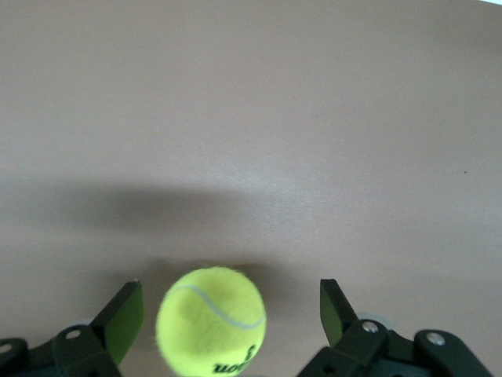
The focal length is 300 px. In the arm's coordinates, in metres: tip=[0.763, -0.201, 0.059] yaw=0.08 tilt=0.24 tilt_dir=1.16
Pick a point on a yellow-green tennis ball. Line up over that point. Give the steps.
Yellow-green tennis ball: at (212, 318)
Going straight down, the gripper lands at: (231, 295)
Offset right in the image ≈ -0.012 m
Offset up in the image ≈ -0.010 m
Image right, in the arm's axes = (cos(yaw), sin(yaw)) = (cos(0.08), sin(0.08)) = (0.997, 0.080)
Image up, in the arm's axes = (-sin(yaw), cos(yaw)) = (-0.080, 0.997)
Move = offset right × image right + offset up × image up = -0.012 × (0.997, 0.080) + (-0.010) × (-0.080, 0.997) = (-0.011, -0.011) m
Goal = tip + move = (0.763, -0.201) + (-0.011, -0.011) = (0.752, -0.212) m
Length of the move = √((-0.011)² + (-0.011)²) = 0.016 m
Lined up already (within 0.02 m)? 0.016 < 0.02, so yes
